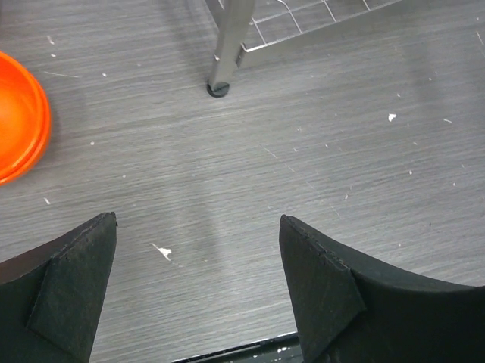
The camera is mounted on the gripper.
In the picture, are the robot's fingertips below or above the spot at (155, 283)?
The robot's fingertips appear above the spot at (155, 283) in the picture.
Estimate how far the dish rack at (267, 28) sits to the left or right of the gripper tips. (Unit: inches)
Roughly 2.9 in right.
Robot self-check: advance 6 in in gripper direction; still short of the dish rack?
yes
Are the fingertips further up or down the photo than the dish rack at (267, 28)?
In the photo, the fingertips appear further down.
